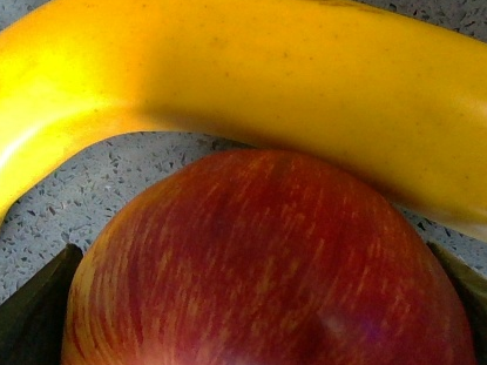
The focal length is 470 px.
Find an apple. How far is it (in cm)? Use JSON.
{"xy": [271, 309], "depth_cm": 6.2}
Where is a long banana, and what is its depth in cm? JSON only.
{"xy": [301, 97], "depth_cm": 10.1}
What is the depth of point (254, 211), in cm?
7.0
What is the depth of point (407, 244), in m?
0.074
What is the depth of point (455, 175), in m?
0.094
